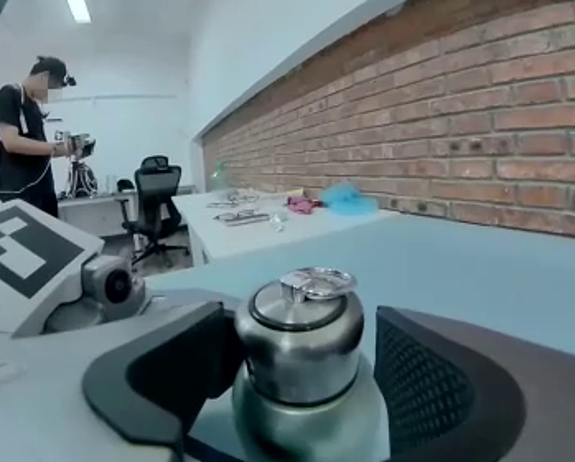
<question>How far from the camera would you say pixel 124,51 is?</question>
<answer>roughly 2.72 m</answer>
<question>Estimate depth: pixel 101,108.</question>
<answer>roughly 2.79 m</answer>
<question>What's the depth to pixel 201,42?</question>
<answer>roughly 2.24 m</answer>
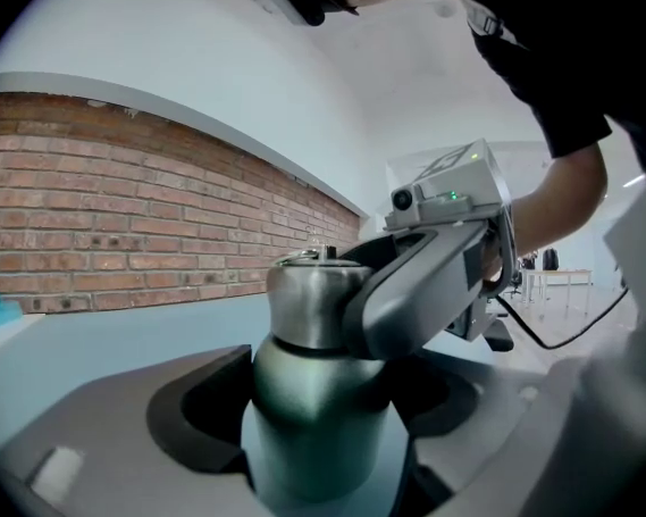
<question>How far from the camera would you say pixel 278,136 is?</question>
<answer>roughly 0.69 m</answer>
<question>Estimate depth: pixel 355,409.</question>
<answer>roughly 0.07 m</answer>
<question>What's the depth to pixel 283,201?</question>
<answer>roughly 0.89 m</answer>
